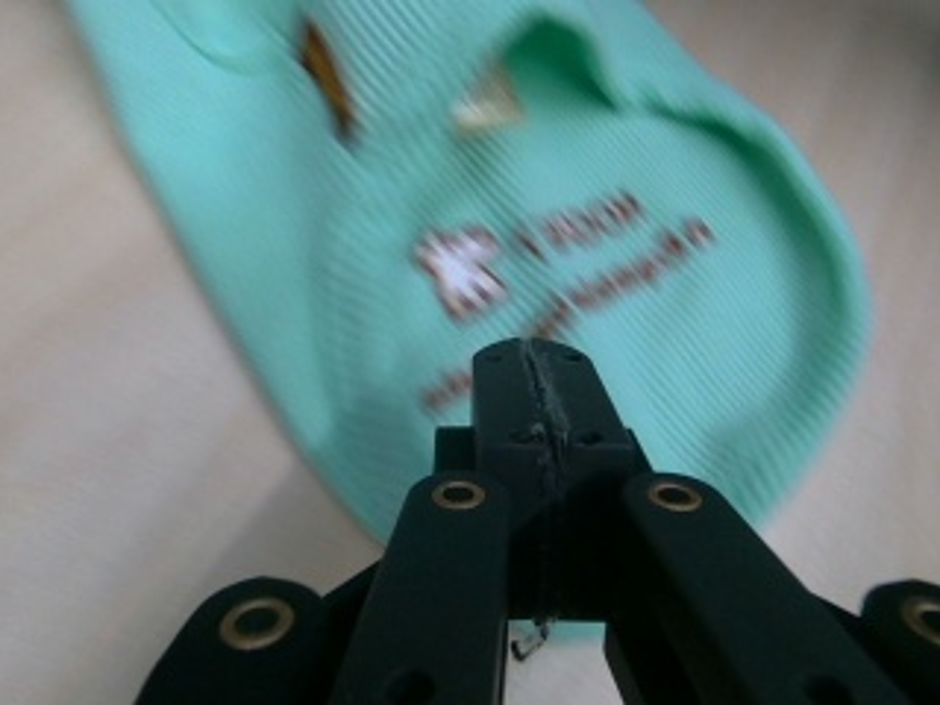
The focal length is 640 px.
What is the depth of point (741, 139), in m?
0.18
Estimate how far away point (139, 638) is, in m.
0.12
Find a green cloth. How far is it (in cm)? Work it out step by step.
Position in the image: (618, 227)
Edge pixels: (195, 268), (859, 268)
Span in pixels = 859 - 195 = 664 px
Real span ≈ 17.2 cm
Depth = focal length * real span / span in pixels = 640 * 17.2 / 664 = 16.6 cm
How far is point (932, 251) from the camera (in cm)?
19.0
